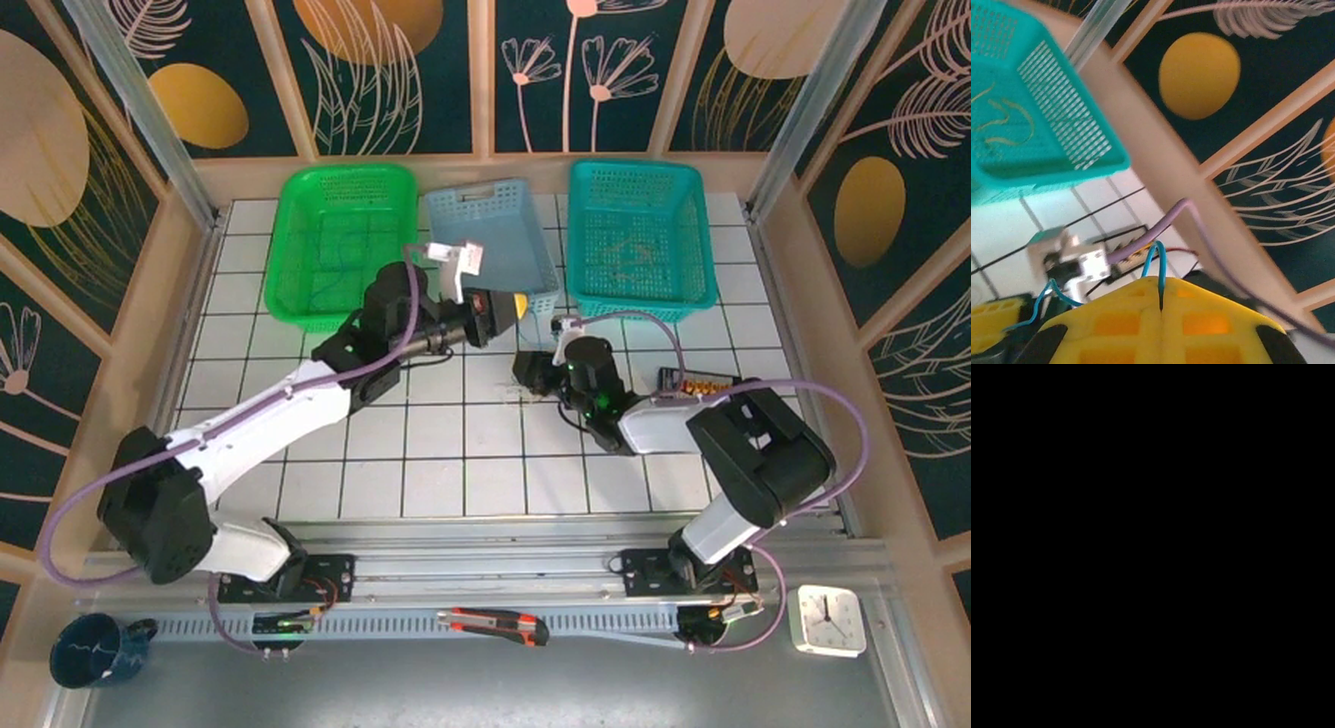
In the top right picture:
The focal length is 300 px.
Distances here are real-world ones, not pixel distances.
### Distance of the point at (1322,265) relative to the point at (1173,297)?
about 64.8 centimeters

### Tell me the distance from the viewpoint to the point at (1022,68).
about 56.9 centimeters

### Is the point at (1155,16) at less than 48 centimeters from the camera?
no

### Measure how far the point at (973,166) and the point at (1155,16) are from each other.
about 53.8 centimeters

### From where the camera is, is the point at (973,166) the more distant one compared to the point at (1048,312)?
yes

